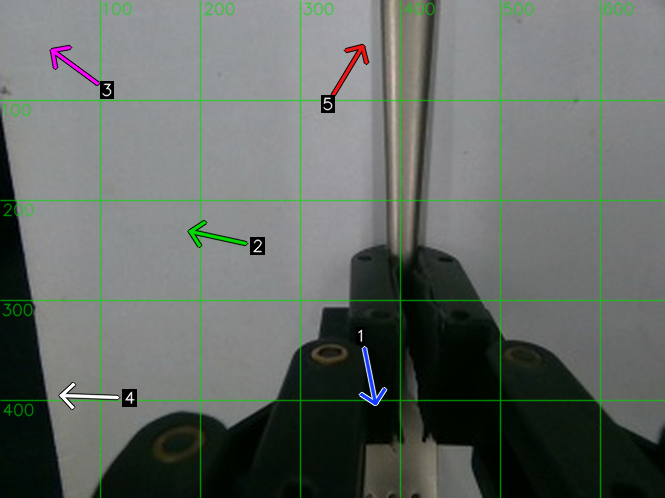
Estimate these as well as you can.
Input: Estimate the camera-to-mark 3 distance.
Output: 0.100 m.
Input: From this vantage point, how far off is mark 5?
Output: 0.096 m.
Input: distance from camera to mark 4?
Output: 0.114 m.
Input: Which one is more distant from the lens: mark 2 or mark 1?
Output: Mark 2.
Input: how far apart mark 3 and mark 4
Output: 0.081 m.
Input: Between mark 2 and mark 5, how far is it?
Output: 0.056 m.
